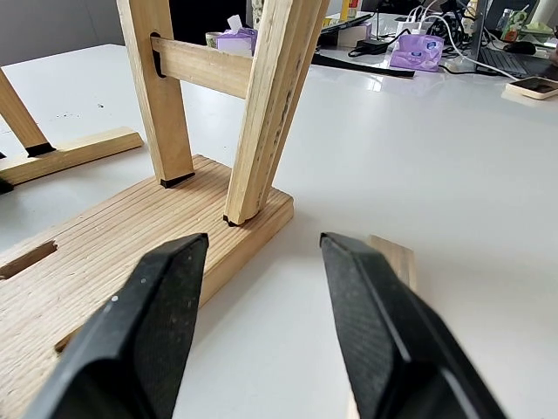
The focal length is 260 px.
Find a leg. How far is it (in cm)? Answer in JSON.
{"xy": [144, 17], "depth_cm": 18.4}
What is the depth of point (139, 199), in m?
0.23
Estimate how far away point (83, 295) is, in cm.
15.9
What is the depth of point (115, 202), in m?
0.23
